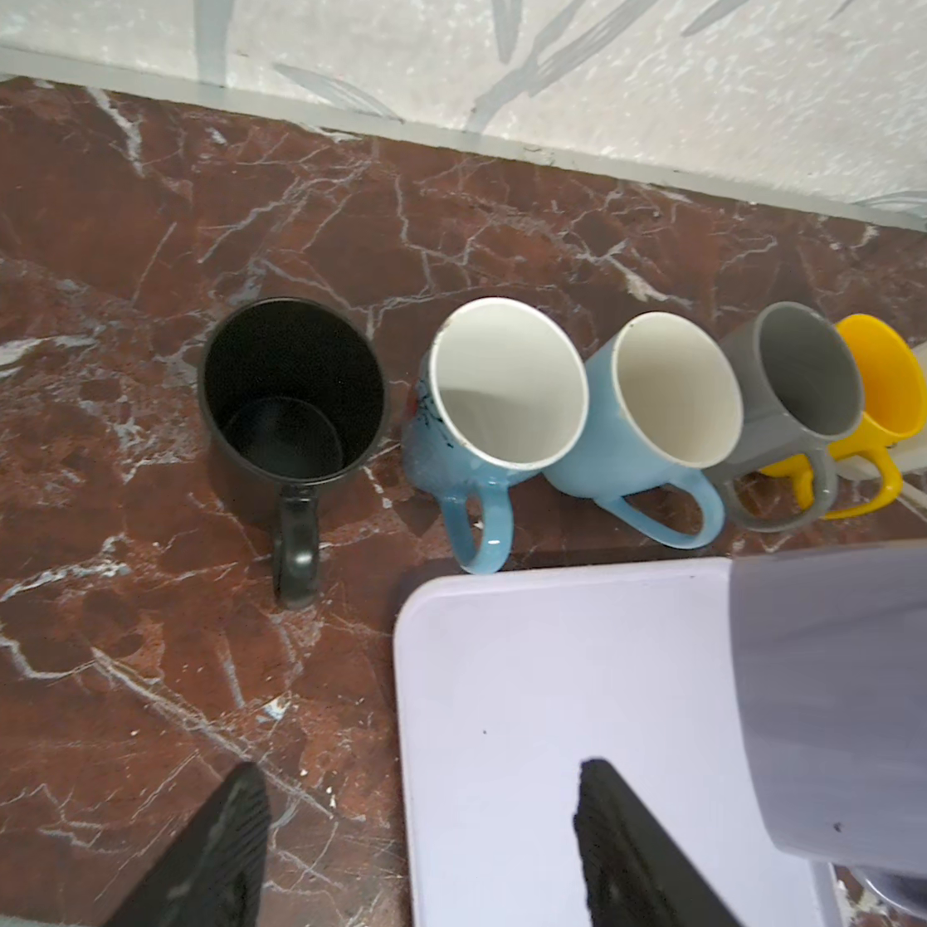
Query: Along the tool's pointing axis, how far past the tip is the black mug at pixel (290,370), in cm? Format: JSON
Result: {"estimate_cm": 23.2}
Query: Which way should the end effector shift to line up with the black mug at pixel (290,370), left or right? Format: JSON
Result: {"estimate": "left"}
